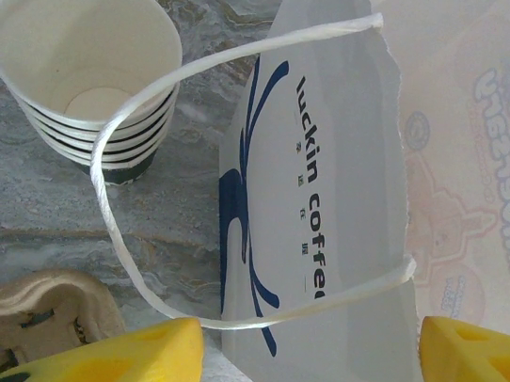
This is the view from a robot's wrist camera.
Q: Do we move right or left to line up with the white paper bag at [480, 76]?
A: right
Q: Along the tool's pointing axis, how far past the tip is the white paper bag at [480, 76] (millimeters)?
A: 154
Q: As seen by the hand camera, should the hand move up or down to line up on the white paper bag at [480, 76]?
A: up
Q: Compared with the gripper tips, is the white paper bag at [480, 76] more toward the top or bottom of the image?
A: top
